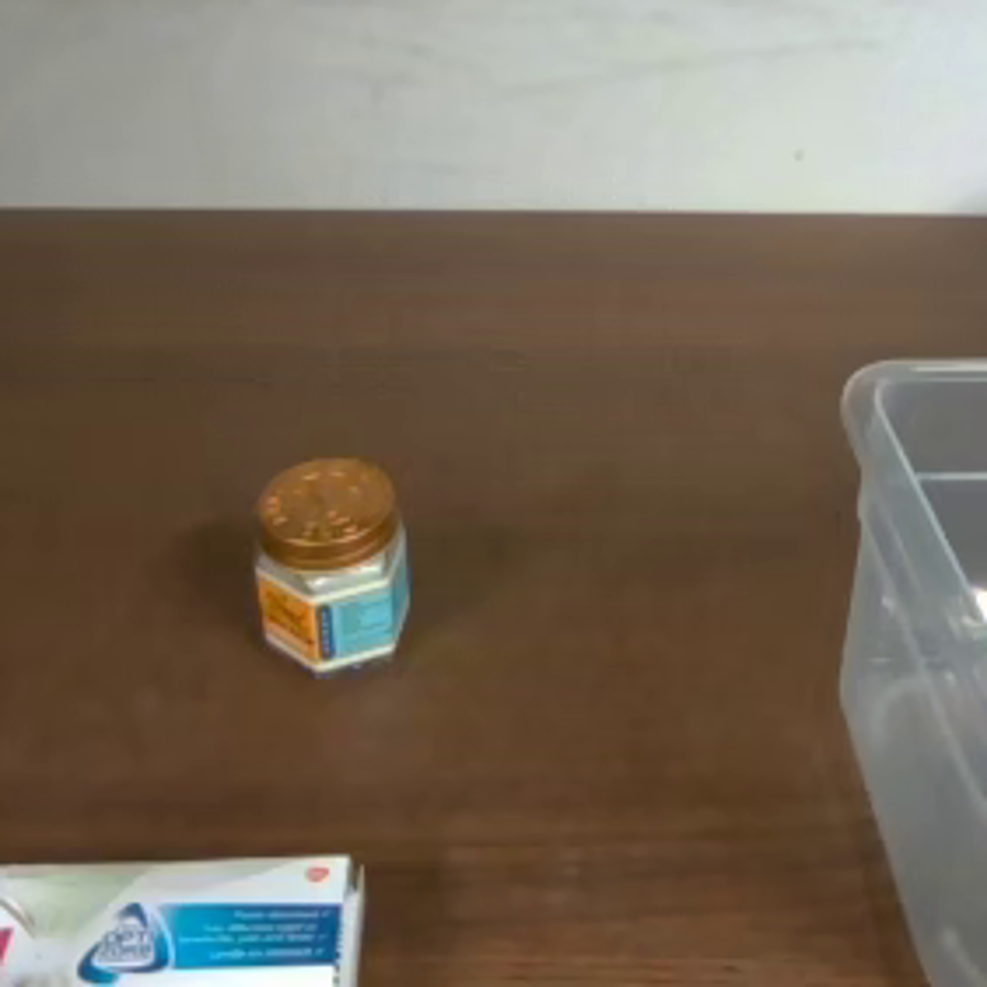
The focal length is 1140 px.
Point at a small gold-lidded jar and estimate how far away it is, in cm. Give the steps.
Pixel: (334, 544)
Edge pixels: (332, 460), (332, 670)
Span in the image = 670 - 460 = 210 px
Actual span ≈ 6.1 cm
Depth = focal length × actual span / span in the image = 1140 × 6.1 / 210 = 33.1 cm
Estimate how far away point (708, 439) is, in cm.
44.5
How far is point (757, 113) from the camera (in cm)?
61.4
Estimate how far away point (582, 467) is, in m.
0.428
